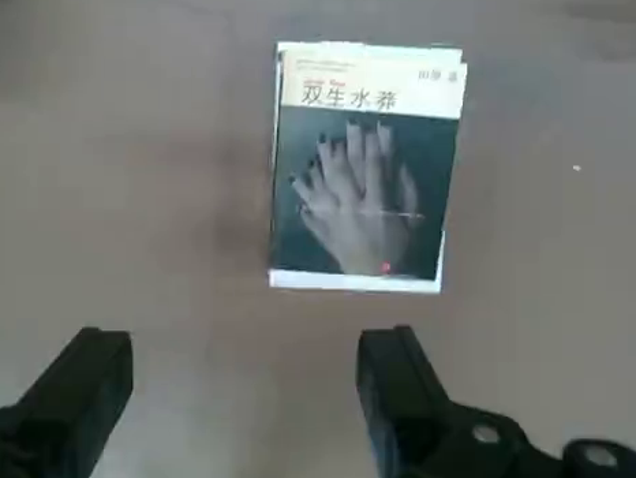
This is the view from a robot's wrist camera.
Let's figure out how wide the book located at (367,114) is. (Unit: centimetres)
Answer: It's about 16.8 centimetres across.
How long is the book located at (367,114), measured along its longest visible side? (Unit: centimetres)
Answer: It comes to about 23.5 centimetres.
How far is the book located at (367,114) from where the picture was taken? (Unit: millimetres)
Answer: I'd estimate 485 millimetres.
